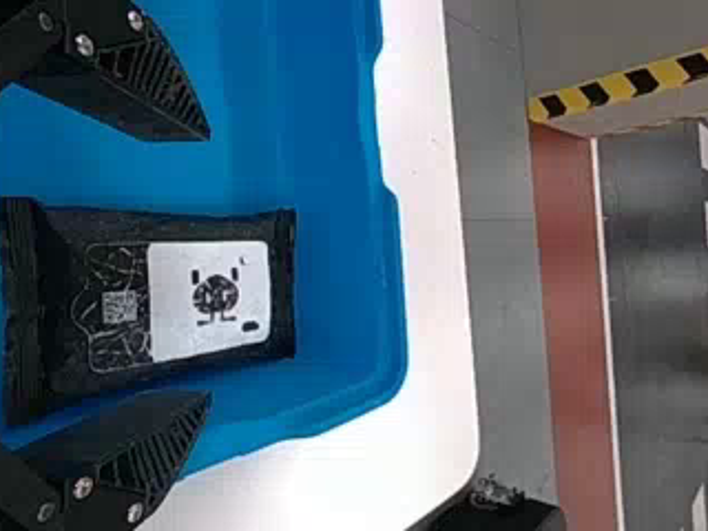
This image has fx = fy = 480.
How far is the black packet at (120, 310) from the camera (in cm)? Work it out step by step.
True size ~ 13.7 cm
Opposite edges: (7, 310), (293, 310)
Size in pixels = 293 - 7 = 286 px
Distance = focal length * true size / size in pixels = 480 * 13.7 / 286 = 23.0 cm
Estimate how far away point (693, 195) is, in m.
5.165
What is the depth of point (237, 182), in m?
0.293
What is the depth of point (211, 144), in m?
0.284
